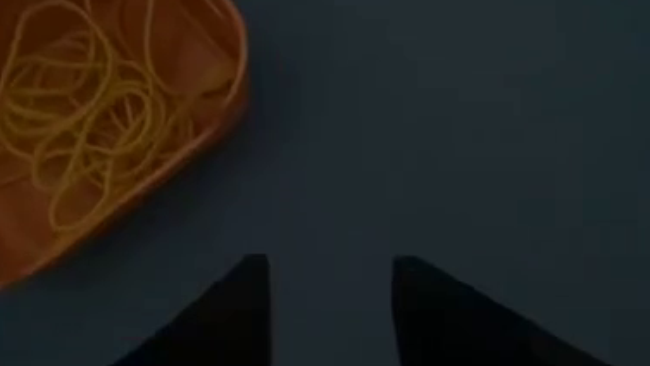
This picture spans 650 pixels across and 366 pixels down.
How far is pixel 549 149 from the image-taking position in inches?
9.56

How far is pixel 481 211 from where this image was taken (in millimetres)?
241

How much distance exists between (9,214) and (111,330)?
0.071 metres

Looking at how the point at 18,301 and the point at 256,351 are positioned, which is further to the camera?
the point at 18,301

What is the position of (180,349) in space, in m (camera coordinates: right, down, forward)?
(-0.017, 0.020, 0.065)

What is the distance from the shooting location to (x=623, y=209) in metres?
0.239

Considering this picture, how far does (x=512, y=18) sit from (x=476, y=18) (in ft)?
0.051

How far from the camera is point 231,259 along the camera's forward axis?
245 mm

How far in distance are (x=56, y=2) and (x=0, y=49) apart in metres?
0.033

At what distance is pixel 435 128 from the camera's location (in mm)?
246

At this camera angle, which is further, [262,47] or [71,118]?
[262,47]

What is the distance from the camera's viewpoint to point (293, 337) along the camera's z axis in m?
0.240

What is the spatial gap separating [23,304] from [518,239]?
222mm

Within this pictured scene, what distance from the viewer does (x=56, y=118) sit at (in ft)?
0.772

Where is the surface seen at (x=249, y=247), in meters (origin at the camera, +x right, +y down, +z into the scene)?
(-0.034, 0.029, 0.245)

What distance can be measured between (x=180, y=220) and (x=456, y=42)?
0.479ft

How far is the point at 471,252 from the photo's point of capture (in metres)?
0.240

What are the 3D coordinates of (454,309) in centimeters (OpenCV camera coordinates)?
(1.8, 1.8, 8.1)

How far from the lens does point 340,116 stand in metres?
0.249

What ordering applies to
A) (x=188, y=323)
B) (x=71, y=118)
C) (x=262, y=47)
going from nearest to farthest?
(x=188, y=323), (x=71, y=118), (x=262, y=47)

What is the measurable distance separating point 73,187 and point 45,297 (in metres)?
0.058

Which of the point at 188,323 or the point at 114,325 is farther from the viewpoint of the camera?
the point at 114,325

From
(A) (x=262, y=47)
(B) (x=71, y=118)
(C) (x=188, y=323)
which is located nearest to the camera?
(C) (x=188, y=323)
